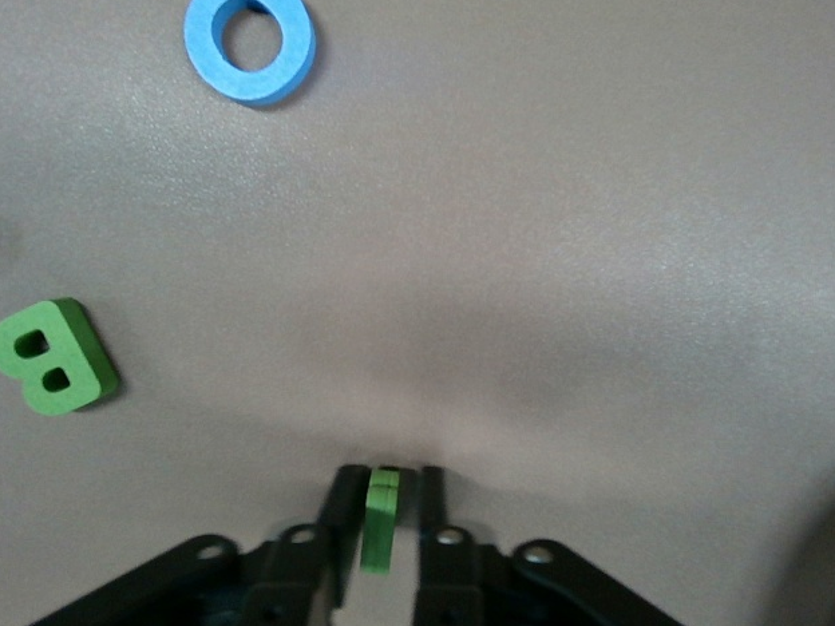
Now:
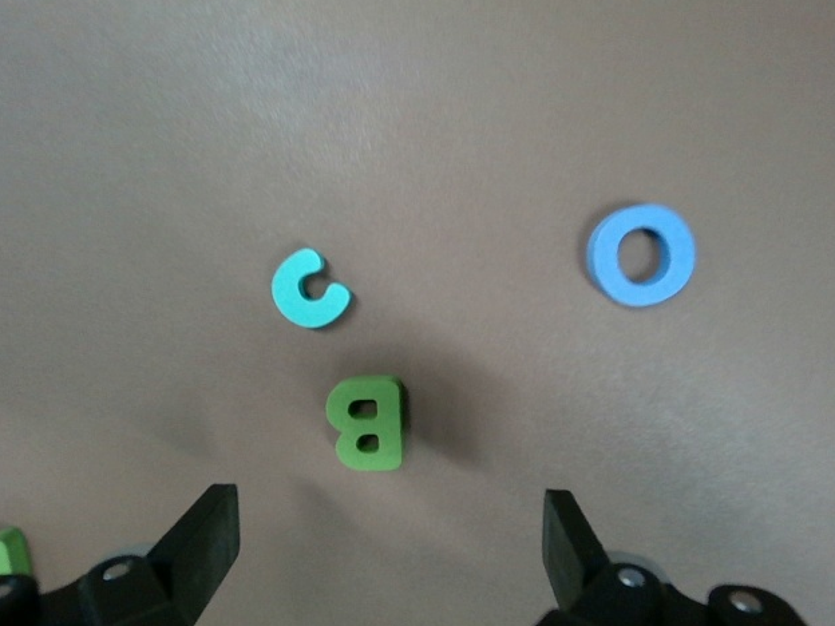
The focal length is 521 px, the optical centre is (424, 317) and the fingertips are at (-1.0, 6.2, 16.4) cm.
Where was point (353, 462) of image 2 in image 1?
[50, 407]
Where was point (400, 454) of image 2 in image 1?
[96, 378]
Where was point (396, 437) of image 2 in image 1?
[82, 361]
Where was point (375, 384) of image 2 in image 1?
[30, 311]
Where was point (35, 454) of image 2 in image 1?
out of view
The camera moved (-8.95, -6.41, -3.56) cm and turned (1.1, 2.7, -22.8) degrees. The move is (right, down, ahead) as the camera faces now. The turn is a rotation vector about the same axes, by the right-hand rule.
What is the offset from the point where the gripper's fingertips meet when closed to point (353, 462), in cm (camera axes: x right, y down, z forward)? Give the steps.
In image 1: (50, 407)
Lens distortion: small
Corrected for the turn = (50, 407) rotated by (-1.1, -2.7, 22.8) degrees = (4, 258)
Parallax in x = 4 - 353 = -349 px
Pixels from centre = 4 - 424 = -420 px
Depth = (focal length * move right - pixels from centre * move ahead) / parallax = (521 * (-8.95) - (-420) * (-3.56)) / (-349) = (-4662.95 - 1495.2) / (-349) = -6158.15 / (-349) = 17.6 cm
Right of the camera = (x - centre x) * depth / focal length = (353 - 424) * 17.6 / 521 = -2.4 cm
Down from the camera = (y - centre y) * depth / focal length = (462 - 317) * 17.6 / 521 = 4.9 cm
From the fingertips = (right, down, depth) - fingertips = (-2.4, 4.9, 17.6) - (-1.0, 6.2, 16.4) = (-1.4, -1.3, 1.2) cm
Between the fingers? maybe
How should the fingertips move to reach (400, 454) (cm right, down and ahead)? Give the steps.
In image 1: (96, 378)
Lens distortion: small
Corrected for the turn = (96, 378) rotated by (-1.1, -2.7, 22.8) degrees = (61, 249)
Parallax in x = 61 - 400 = -339 px
Pixels from centre = 61 - 424 = -363 px
Depth = (focal length * move right - pixels from centre * move ahead) / parallax = (521 * (-8.95) - (-363) * (-3.56)) / (-339) = (-4662.95 - 1292.28) / (-339) = -5955.23 / (-339) = 17.6 cm
Right of the camera = (x - centre x) * depth / focal length = (400 - 424) * 17.6 / 521 = -0.8 cm
Down from the camera = (y - centre y) * depth / focal length = (454 - 317) * 17.6 / 521 = 4.6 cm
From the fingertips = (right, down, depth) - fingertips = (-0.8, 4.6, 17.6) - (-1.0, 6.2, 16.4) = (0.2, -1.6, 1.2) cm
Between the fingers? maybe
